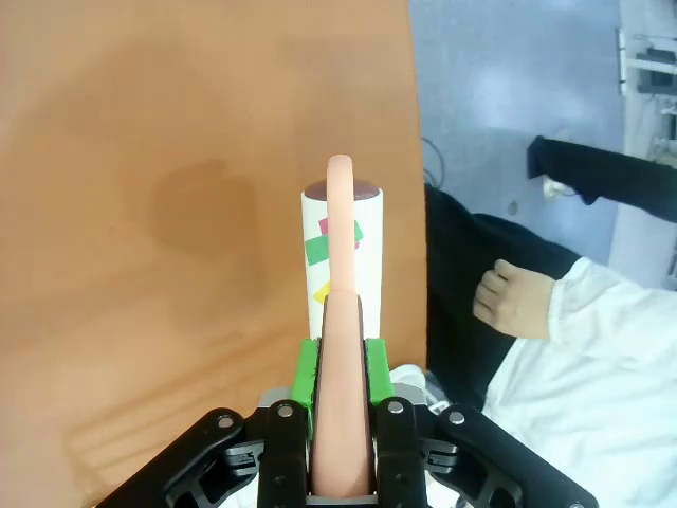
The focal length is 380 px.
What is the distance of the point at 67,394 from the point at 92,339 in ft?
0.194

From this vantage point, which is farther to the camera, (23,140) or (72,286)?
(72,286)

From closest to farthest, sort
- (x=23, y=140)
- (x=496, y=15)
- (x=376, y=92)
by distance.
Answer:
1. (x=23, y=140)
2. (x=376, y=92)
3. (x=496, y=15)

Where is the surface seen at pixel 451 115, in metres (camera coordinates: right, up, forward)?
(0.401, 0.507, 1.248)

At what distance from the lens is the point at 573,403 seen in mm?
444

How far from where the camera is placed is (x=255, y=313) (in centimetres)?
29.7

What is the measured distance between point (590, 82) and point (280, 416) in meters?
2.297

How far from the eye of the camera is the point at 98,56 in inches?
6.96

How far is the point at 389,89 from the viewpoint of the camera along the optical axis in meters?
0.282

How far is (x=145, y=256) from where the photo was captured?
23.9cm

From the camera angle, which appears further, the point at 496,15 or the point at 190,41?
the point at 496,15

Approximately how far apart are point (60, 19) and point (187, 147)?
0.126 m

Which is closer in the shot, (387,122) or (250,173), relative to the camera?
(250,173)

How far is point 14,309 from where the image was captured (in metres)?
0.197

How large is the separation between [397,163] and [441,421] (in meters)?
0.247

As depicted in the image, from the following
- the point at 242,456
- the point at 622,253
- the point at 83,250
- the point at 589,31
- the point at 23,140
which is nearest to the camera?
the point at 242,456

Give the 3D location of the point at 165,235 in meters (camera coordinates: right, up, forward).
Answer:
(-0.115, 0.017, 0.241)

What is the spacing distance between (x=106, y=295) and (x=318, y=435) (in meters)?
0.202

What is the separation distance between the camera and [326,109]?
0.264 metres

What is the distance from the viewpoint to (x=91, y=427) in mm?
255

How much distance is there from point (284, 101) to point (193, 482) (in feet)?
0.766

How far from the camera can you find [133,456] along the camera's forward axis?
0.936 feet

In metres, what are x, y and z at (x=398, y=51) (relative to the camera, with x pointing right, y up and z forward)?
(0.049, 0.166, 0.273)
